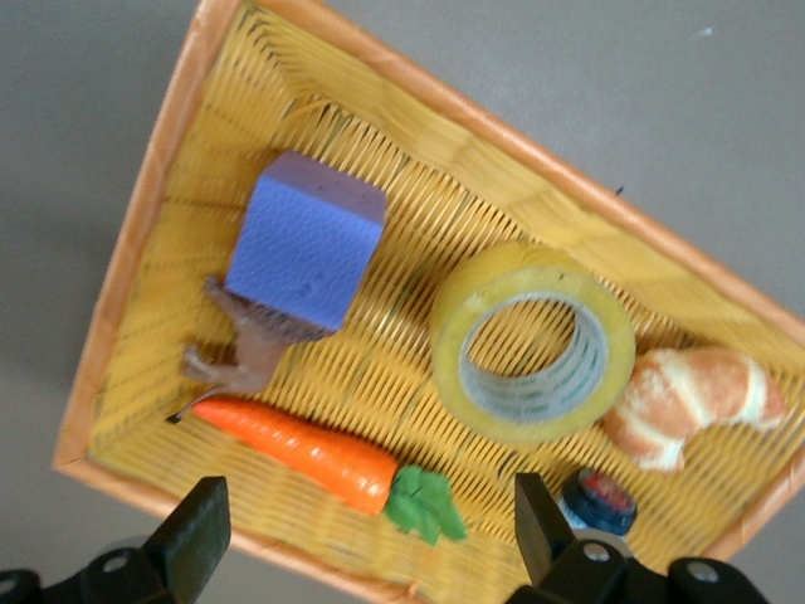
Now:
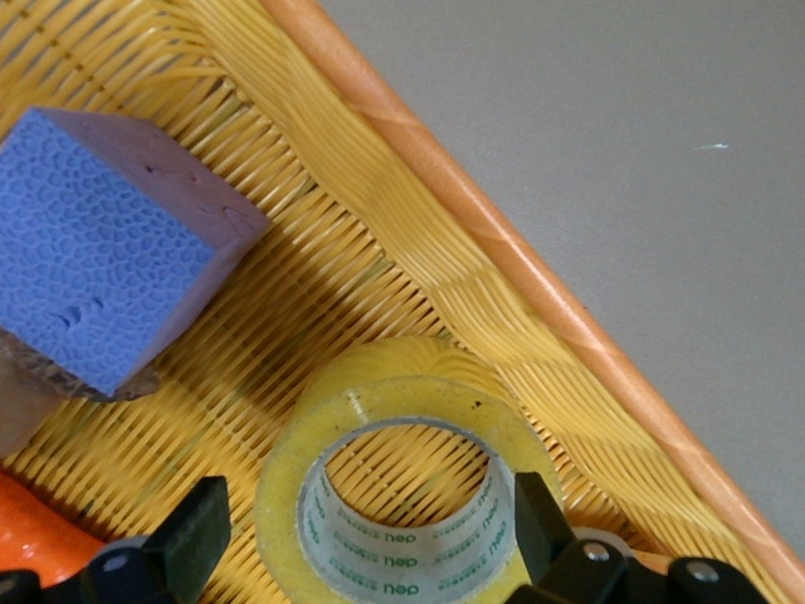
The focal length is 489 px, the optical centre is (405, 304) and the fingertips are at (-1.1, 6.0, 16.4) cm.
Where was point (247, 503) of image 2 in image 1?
[414, 386]
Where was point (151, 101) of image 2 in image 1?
[286, 135]
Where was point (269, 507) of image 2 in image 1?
[443, 374]
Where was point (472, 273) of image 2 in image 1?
[537, 193]
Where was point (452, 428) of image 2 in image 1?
[546, 298]
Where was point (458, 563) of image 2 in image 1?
[570, 385]
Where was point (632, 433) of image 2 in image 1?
[670, 269]
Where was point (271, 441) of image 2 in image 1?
[420, 339]
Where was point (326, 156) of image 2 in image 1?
[419, 141]
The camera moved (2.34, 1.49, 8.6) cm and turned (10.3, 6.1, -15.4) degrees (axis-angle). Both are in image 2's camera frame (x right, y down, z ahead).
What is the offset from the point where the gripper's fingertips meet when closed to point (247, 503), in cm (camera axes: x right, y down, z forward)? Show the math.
Match in image 1: (414, 386)
Lens distortion: small
Corrected for the turn = (414, 386) rotated by (-10.3, -6.1, 15.4) degrees = (326, 472)
Disparity in x = 326 - 247 = 79 px
Pixels from centre = 326 - 405 = -79 px
Depth = (focal length * move right - pixels from centre * move ahead) / disparity = (489 * 2.34 - (-79) * 8.6) / 79 = (1144.26 - (-679.4)) / 79 = 1823.66 / 79 = 23.1 cm
Right of the camera ≈ -7.5 cm
Down from the camera ≈ 9.5 cm
Offset = (right, down, depth) - fingertips = (-7.5, 9.5, 23.1) - (-1.1, 6.0, 16.4) = (-6.4, 3.5, 6.7) cm
Would closing now pinch that exact spot? no
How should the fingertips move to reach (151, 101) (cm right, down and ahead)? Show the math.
Match in image 1: (286, 135)
Lens distortion: small
Corrected for the turn = (286, 135) rotated by (-10.3, -6.1, 15.4) degrees = (274, 193)
Disparity in x = 274 - 151 = 123 px
Pixels from centre = 274 - 405 = -131 px
Depth = (focal length * move right - pixels from centre * move ahead) / disparity = (489 * 2.34 - (-131) * 8.6) / 123 = (1144.26 - (-1126.6)) / 123 = 2270.86 / 123 = 18.5 cm
Right of the camera ≈ -9.7 cm
Down from the camera ≈ -7.8 cm
Offset = (right, down, depth) - fingertips = (-9.7, -7.8, 18.5) - (-1.1, 6.0, 16.4) = (-8.6, -13.8, 2.1) cm
Would closing now pinch that exact spot? no
